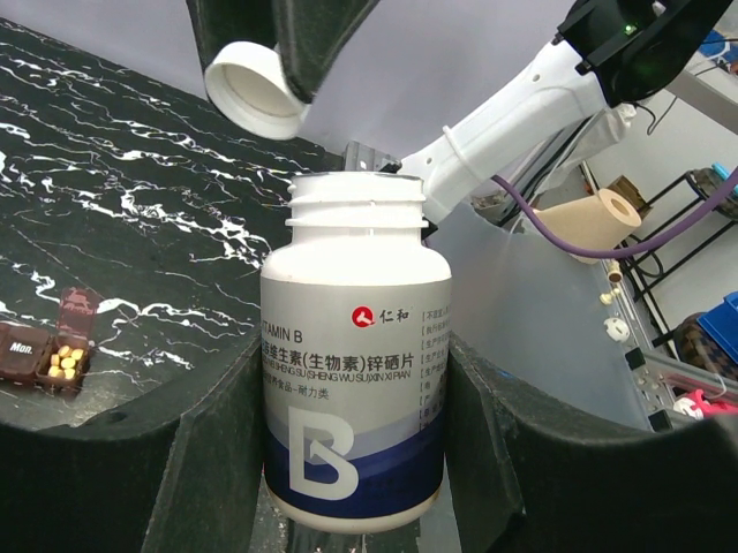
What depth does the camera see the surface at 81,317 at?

40.4 centimetres

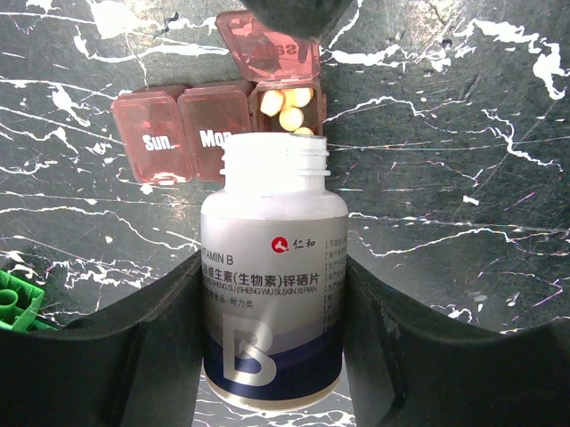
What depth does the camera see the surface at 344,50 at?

14.0 centimetres

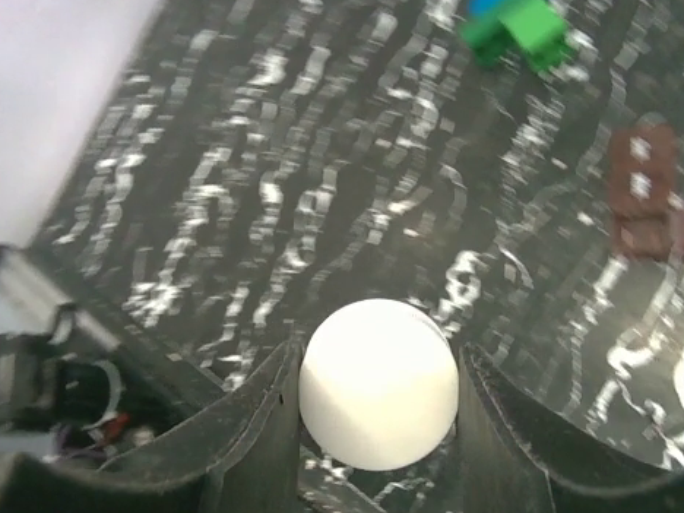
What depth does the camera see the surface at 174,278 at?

59.6 centimetres

